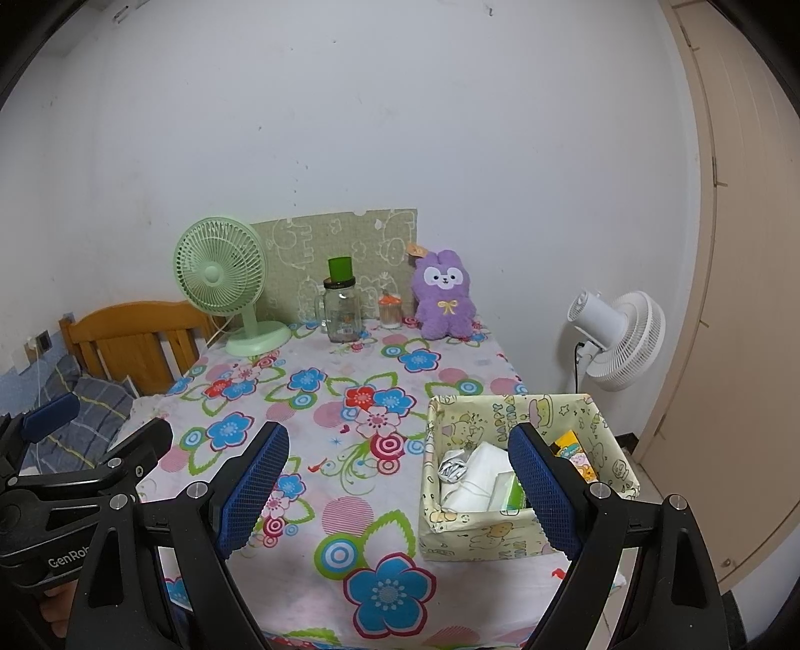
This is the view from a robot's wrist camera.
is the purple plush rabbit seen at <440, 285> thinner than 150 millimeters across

Yes.

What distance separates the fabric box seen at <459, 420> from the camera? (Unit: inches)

~12.8 inches.

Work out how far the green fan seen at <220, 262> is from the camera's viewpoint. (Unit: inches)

~20.1 inches.

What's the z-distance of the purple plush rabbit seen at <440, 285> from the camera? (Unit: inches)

~26.5 inches.

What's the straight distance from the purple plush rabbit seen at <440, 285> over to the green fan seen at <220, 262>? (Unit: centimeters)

~46.6 centimeters.

